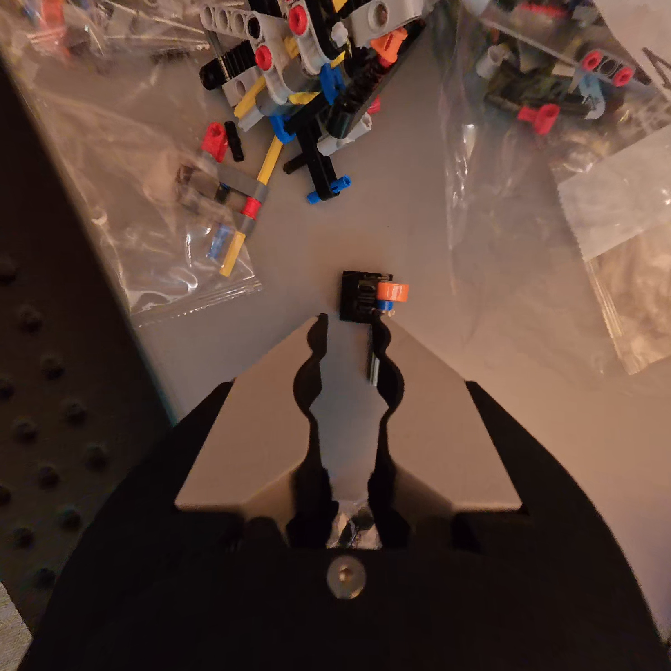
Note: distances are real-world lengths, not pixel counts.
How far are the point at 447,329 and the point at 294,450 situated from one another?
0.388 feet

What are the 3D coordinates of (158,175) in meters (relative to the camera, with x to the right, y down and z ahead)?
(-0.081, -0.074, 0.161)

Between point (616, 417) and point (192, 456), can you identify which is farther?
point (616, 417)

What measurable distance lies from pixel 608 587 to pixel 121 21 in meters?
0.241

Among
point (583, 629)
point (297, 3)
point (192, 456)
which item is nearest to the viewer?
point (583, 629)

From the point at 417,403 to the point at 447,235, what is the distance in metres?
0.109

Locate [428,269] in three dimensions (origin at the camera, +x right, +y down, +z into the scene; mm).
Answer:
(48, -32, 165)

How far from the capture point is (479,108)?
159 millimetres

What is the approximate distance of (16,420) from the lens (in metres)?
0.150

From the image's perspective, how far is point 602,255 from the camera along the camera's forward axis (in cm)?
16.2

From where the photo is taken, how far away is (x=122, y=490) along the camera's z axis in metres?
0.066

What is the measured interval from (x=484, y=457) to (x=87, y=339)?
165 millimetres

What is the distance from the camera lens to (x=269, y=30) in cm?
11.0

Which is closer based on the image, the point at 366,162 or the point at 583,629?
the point at 583,629

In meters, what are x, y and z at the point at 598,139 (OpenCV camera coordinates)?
(0.127, -0.094, 0.156)

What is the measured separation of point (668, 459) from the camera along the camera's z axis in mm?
168

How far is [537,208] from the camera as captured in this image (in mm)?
162

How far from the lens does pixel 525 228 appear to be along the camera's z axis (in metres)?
0.162

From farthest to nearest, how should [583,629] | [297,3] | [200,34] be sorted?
[200,34], [297,3], [583,629]

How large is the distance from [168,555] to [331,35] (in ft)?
0.435

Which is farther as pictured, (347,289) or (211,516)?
(347,289)

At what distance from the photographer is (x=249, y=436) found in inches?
3.03

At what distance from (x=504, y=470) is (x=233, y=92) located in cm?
17.0
